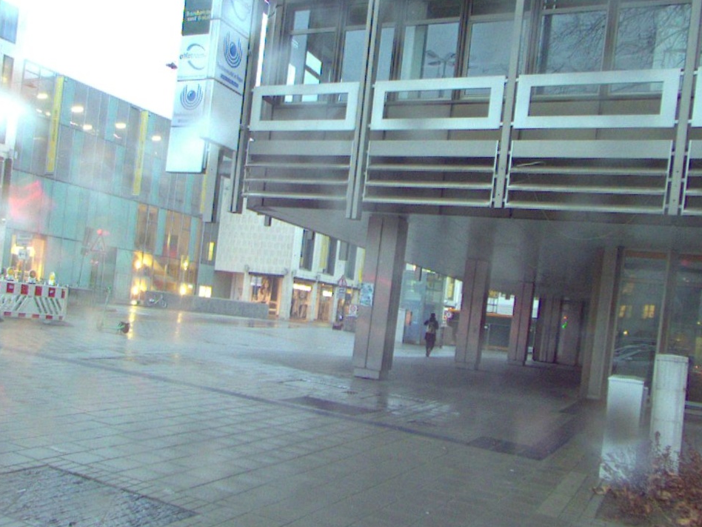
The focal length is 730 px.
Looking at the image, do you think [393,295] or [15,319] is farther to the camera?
[15,319]

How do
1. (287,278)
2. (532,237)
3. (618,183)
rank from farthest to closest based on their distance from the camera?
(287,278), (532,237), (618,183)

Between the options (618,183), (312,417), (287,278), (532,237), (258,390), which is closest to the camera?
(312,417)

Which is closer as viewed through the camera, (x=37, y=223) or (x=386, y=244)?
(x=386, y=244)

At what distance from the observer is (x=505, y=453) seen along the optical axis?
27.1ft

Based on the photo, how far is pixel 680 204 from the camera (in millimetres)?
11096

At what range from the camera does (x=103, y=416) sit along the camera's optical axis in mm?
7253

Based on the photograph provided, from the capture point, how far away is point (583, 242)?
15.1 m

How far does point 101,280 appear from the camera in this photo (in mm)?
24659

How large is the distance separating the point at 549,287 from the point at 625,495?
2443 cm

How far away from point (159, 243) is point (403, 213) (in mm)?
60708

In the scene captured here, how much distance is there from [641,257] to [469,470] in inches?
373

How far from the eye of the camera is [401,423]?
31.1 feet

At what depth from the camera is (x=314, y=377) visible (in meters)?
13.4

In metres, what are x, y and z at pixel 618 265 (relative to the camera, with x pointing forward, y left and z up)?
(15.21, -5.32, -0.07)

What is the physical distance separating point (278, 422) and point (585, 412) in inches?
254

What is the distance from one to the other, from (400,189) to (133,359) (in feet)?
18.9

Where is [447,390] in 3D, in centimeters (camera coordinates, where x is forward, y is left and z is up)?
(1381, -179, -231)

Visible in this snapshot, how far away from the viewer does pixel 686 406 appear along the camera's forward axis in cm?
745

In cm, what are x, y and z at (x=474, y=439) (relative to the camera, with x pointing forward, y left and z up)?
(899, -150, -208)

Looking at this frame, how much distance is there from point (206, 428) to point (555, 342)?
2947cm

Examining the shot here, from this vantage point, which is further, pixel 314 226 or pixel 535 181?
pixel 314 226

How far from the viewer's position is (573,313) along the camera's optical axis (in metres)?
35.0
